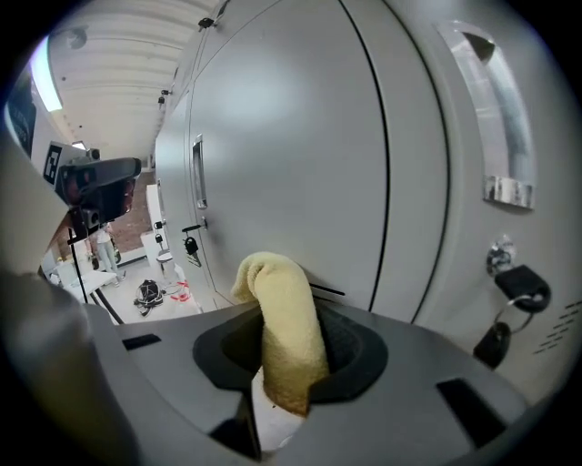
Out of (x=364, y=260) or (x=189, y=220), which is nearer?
(x=364, y=260)

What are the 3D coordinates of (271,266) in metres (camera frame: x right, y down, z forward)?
(-0.014, 0.024, 0.092)

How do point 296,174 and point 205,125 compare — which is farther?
point 205,125

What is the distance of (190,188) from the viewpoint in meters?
0.20

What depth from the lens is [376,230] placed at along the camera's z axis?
0.221ft

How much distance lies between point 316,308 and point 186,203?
10.84 inches

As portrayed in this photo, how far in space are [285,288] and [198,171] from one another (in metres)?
0.20

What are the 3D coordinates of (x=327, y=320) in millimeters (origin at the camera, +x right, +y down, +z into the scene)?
(24, 60, 80)

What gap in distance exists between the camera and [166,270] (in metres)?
2.06

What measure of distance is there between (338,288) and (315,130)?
10.4 cm

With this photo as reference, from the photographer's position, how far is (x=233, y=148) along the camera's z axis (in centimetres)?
11.6

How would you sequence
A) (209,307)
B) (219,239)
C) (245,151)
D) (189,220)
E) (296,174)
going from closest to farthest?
(296,174) < (245,151) < (219,239) < (189,220) < (209,307)

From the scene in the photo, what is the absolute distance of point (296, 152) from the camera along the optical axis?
0.271 ft

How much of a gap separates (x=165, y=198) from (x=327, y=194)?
43.6 centimetres

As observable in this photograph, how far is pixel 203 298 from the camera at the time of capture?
1.086 feet

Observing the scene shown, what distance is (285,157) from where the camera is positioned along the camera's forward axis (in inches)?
3.46

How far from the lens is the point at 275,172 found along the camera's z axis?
0.312 ft
